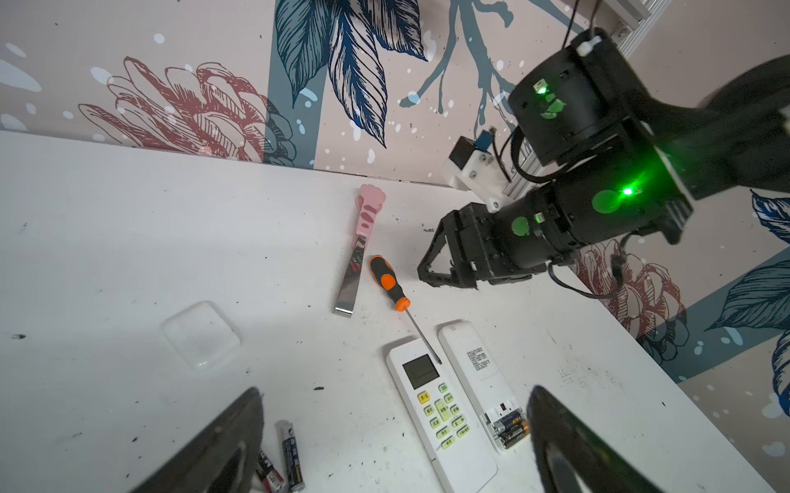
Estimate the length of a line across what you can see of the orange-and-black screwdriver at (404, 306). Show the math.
Actual size: about 14.8 cm
Opposite edges: (373, 256), (440, 364)
Size in the image = sqrt((440 - 373)^2 + (364 - 256)^2) = 127 px
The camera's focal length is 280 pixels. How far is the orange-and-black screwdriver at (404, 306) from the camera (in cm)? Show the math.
Depth = focal length * actual size / size in the image = 280 * 14.8 / 127 = 32.6 cm
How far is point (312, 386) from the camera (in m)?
0.252
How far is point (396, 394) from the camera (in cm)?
27.7
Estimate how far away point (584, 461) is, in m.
0.067
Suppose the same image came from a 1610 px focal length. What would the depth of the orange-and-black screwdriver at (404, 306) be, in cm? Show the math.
Depth = focal length * actual size / size in the image = 1610 * 14.8 / 127 = 187.6 cm
